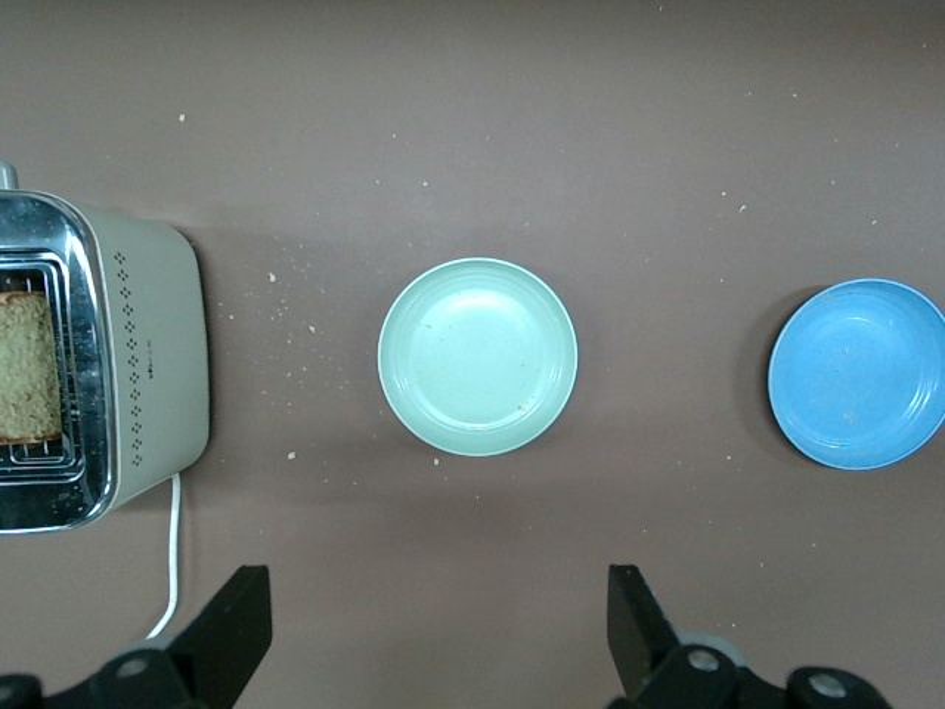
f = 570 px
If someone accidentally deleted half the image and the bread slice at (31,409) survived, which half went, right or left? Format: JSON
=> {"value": "right"}
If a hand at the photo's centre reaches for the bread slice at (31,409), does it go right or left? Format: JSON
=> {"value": "left"}
